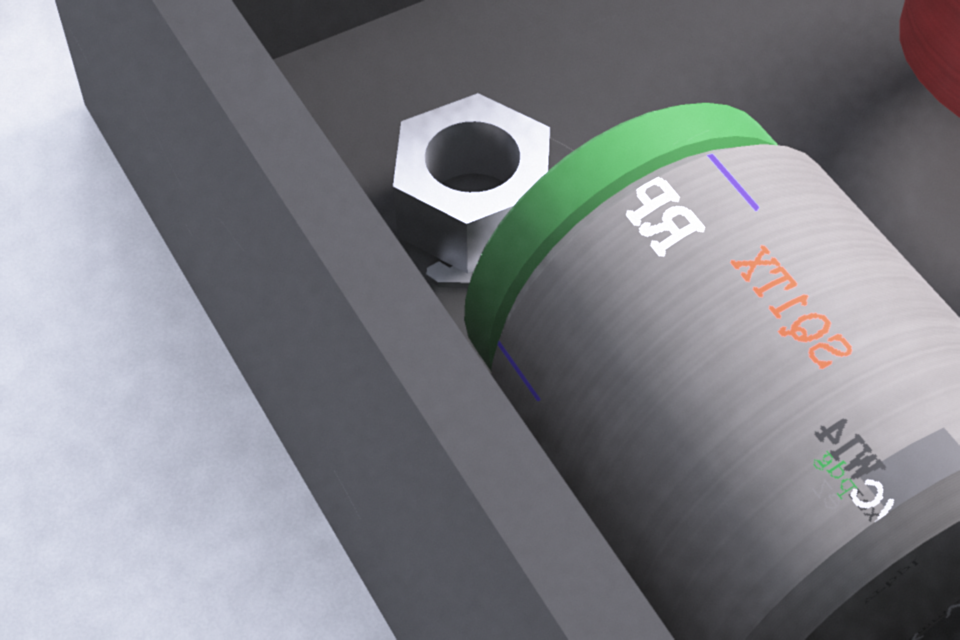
Please report how much more distance separates the camera from the nut near [457, 152] than from the surface at [354, 258]. Answer in centimetres. Round it. Spell it out.

Sixteen centimetres.

Give me the depth of the jar near [733, 381]. Answer in centimetres. Round it. Spell it out.

Thirty-one centimetres.

Estimate how far from the lens the surface at [68, 585] is. Answer in centimetres. Round it. Spell it out.

Thirty-eight centimetres.

Is the surface at [918, 158] or the surface at [743, 543] the nearer one?

The surface at [743, 543].

How distant is the nut near [457, 152] from the surface at [666, 241]? Answer in centimetres. Round it. Spell it out.

Thirteen centimetres.

